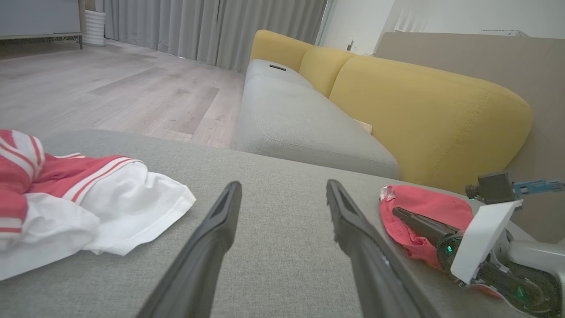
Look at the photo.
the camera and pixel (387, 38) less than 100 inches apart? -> Yes
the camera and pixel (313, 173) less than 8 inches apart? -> No
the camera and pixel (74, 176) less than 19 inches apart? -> Yes
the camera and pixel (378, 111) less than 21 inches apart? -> No
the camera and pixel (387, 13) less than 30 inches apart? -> No
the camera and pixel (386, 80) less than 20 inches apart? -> No
